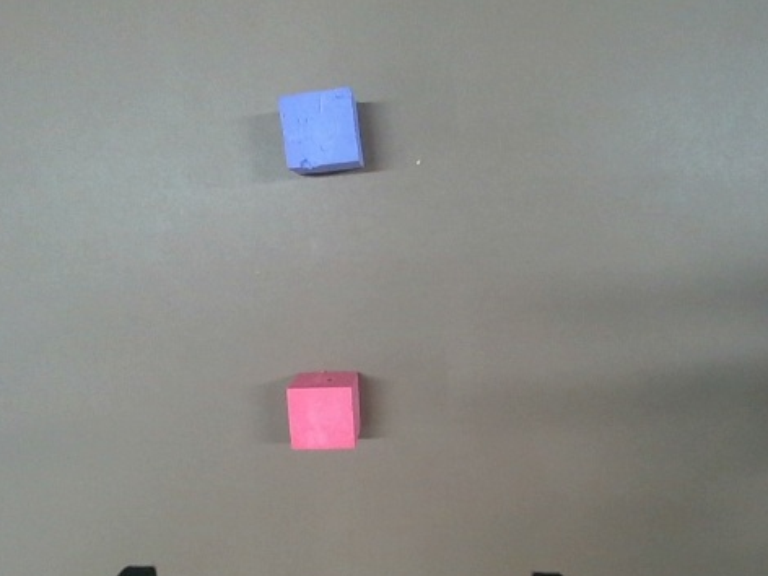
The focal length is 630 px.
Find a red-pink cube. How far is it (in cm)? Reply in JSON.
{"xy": [322, 412], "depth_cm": 57.7}
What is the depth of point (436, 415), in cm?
63.3
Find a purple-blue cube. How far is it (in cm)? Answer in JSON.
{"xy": [319, 130], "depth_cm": 52.2}
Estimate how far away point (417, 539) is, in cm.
66.3
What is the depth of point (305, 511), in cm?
66.1
